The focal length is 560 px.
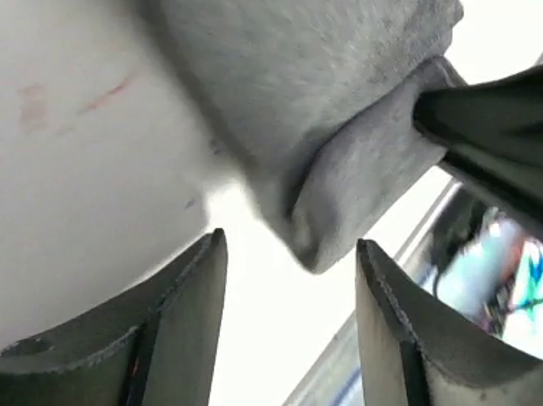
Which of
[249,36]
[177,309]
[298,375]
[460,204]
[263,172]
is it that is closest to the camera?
[177,309]

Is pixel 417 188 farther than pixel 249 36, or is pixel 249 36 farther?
pixel 417 188

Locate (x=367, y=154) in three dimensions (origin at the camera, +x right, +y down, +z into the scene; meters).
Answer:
(0.030, -0.015, 0.175)

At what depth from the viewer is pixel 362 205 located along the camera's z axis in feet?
0.577

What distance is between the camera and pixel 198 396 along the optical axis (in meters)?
0.120

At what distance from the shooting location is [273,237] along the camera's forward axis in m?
0.192

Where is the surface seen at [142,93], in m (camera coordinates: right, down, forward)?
(-0.026, -0.023, 0.118)

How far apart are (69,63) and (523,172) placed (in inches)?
4.94

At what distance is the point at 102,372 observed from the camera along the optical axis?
0.067 m

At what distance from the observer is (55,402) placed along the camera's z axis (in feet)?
0.182

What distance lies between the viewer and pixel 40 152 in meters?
0.106

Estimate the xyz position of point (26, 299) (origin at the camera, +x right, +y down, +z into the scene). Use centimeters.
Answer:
(-5.1, 2.0, 12.1)

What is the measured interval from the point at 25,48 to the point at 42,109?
0.012 m

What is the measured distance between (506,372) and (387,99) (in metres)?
0.129

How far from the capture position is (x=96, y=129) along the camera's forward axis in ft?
0.372

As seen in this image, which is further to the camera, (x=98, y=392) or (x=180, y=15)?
(x=180, y=15)

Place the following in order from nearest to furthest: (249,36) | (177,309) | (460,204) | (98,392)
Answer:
(98,392) < (177,309) < (249,36) < (460,204)

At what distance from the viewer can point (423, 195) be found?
30.7cm

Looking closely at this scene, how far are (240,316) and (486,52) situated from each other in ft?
0.609

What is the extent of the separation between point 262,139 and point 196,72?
3.4cm

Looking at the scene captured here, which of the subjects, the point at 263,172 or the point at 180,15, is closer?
the point at 180,15

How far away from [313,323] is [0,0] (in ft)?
0.680

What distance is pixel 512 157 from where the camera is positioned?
0.160m
